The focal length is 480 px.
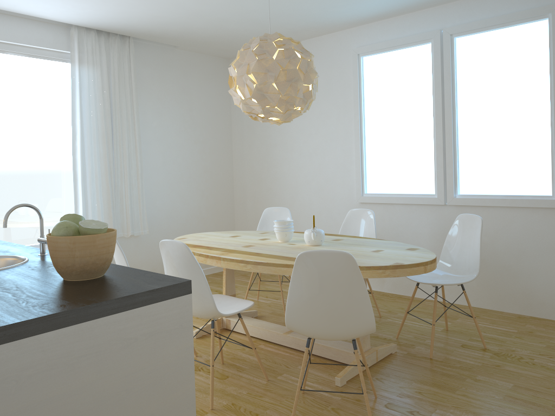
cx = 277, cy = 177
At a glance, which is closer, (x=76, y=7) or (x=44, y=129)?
(x=76, y=7)

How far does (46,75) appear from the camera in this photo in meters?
4.55

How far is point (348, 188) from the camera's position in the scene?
16.6 feet

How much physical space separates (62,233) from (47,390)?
1.55 feet

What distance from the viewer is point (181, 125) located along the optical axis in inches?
221

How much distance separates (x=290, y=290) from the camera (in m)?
2.26

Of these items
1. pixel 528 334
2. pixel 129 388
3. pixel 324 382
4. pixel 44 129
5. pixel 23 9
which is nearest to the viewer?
pixel 129 388

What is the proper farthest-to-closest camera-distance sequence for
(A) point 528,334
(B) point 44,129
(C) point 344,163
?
1. (C) point 344,163
2. (B) point 44,129
3. (A) point 528,334

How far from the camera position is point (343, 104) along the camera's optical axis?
16.6 ft

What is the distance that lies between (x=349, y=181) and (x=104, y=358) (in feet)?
13.2

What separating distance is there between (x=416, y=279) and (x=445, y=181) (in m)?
1.31

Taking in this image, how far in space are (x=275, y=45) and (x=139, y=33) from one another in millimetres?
2359

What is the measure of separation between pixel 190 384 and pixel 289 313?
3.06 feet

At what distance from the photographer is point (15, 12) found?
4.17 metres

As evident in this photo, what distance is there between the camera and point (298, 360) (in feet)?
10.4

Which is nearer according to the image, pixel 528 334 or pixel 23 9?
pixel 528 334

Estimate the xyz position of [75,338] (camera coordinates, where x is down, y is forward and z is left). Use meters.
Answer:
(0.39, 1.15, 0.49)

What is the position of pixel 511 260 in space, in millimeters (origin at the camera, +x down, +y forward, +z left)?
(694, 4006, -1957)

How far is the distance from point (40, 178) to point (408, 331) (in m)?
3.53

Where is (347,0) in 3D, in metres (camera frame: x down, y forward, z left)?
(-1.53, 4.13, -0.60)

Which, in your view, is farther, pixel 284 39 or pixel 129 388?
pixel 284 39

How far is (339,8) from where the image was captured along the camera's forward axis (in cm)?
433

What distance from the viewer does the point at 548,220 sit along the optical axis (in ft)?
12.5
